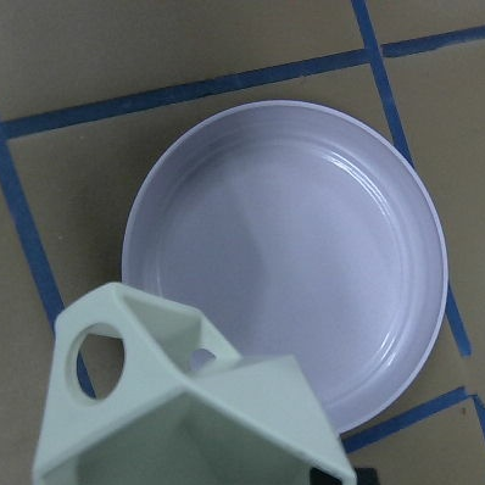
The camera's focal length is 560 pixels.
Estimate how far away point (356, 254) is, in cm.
36.6
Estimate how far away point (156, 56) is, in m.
0.332
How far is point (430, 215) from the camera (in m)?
0.365
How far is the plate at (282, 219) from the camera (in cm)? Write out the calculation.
Actual size ≈ 19.7 cm
Opposite edges: (168, 149), (435, 335)
Apparent size = sqrt((435 - 168)^2 + (335 - 149)^2) = 325 px
Depth = focal length * actual size / apparent size = 560 * 19.7 / 325 = 33.9 cm
